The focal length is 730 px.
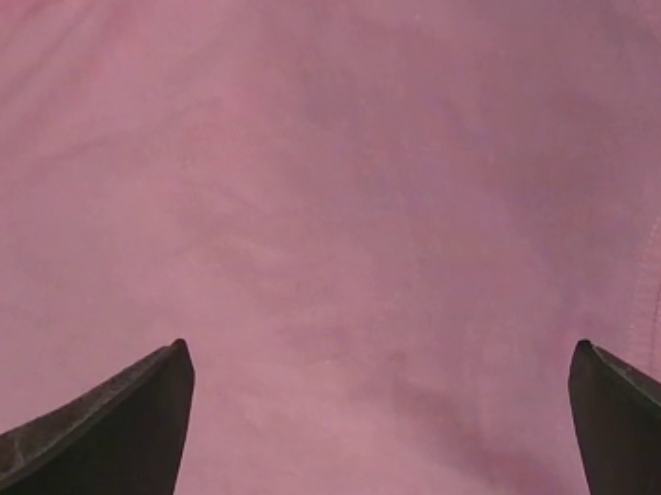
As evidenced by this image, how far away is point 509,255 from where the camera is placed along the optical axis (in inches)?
9.88

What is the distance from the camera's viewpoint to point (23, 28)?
31.6cm

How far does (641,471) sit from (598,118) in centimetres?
15.5

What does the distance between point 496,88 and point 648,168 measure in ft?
0.187

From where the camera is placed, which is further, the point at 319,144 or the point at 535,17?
the point at 319,144

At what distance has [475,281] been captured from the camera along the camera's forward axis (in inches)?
10.11

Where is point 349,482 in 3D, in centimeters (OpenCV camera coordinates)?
(0.8, 9.4, 28.7)

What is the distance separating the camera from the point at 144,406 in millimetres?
124

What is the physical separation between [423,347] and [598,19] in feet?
0.420

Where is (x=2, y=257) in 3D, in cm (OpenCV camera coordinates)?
(-14.6, 0.5, 33.8)

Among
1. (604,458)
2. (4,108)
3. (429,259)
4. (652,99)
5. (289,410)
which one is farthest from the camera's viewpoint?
(4,108)

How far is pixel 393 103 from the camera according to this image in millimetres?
260

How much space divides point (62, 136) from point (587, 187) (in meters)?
0.215

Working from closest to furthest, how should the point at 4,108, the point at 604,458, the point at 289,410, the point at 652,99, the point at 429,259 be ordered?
the point at 604,458, the point at 652,99, the point at 429,259, the point at 289,410, the point at 4,108

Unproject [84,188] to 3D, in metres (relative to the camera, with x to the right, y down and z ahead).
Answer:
(-0.103, -0.025, 0.315)

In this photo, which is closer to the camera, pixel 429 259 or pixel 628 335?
pixel 628 335

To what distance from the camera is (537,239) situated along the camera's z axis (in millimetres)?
246

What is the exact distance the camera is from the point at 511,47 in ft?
0.792

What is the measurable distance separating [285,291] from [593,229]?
118 millimetres

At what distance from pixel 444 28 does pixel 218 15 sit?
8.8 cm

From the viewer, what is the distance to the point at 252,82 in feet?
0.917

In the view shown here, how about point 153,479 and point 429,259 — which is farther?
point 429,259

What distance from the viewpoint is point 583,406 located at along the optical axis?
13.7cm
